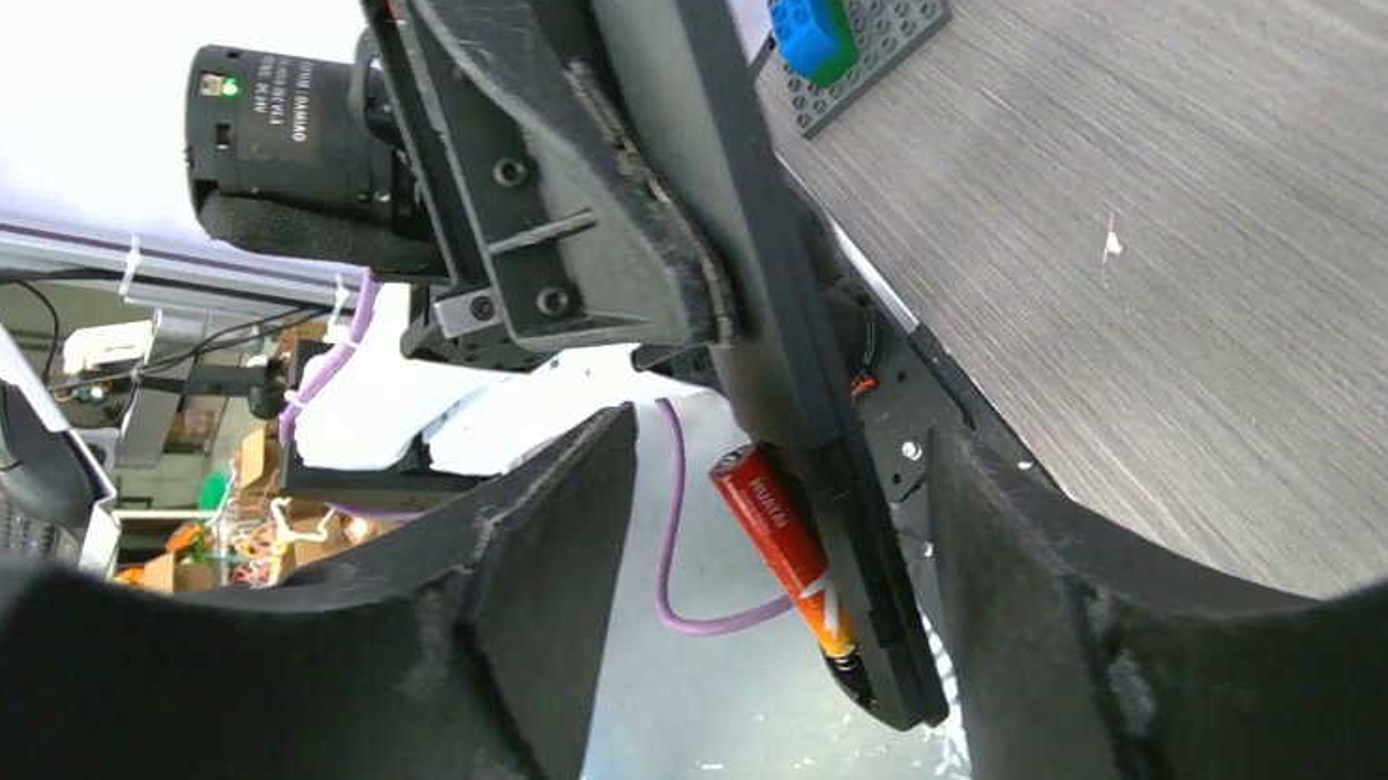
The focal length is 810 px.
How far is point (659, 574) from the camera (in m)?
0.60
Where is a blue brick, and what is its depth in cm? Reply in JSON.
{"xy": [805, 27], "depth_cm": 50.7}
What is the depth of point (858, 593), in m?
0.14
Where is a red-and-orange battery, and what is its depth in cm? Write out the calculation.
Position in the image: (790, 544)
Edge pixels: (728, 454), (854, 647)
Span in pixels = √((854 - 728)² + (647 - 454)²) = 230 px
Real span ≈ 4.2 cm
Distance from the camera = focal length · real span / span in pixels = 810 · 4.2 / 230 = 14.8 cm
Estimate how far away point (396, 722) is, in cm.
6.1
